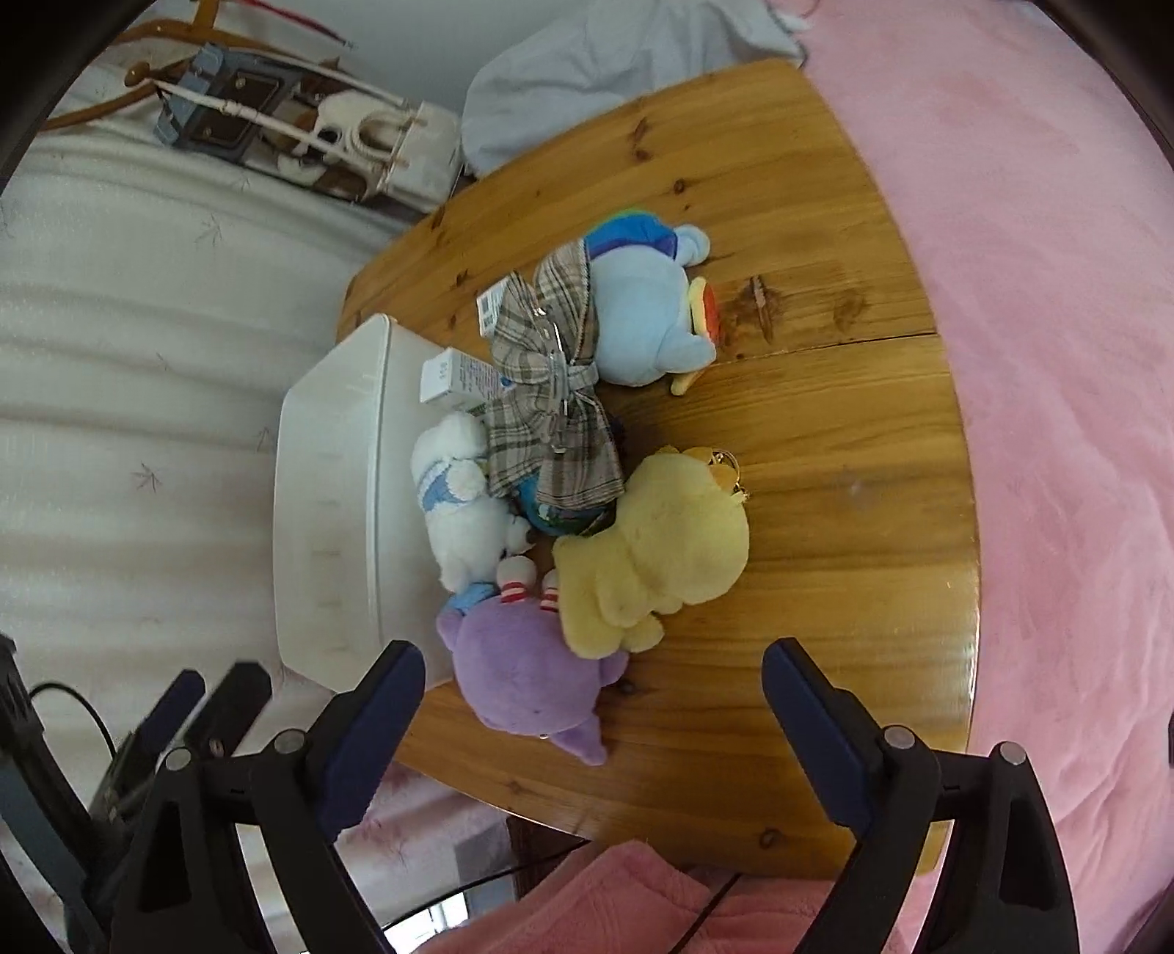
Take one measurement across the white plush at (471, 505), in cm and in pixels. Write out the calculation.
Physical span ≈ 10.6 cm
Edges: (446, 416), (493, 580)
Span in the image = √((493 − 446)² + (580 − 416)²) = 171 px
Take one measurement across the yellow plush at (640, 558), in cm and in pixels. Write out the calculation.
Physical span ≈ 11.3 cm
Edges: (561, 618), (738, 486)
Span in the image = √((738 − 561)² + (618 − 486)²) = 221 px
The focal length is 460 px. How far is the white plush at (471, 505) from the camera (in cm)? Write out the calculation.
Depth = focal length × physical span / span in the image = 460 × 10.6 / 171 = 28.5 cm
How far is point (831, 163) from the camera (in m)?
0.22
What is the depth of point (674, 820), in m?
0.25
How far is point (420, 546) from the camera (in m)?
0.31
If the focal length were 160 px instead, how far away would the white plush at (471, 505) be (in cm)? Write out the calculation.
Depth = focal length × physical span / span in the image = 160 × 10.6 / 171 = 9.9 cm
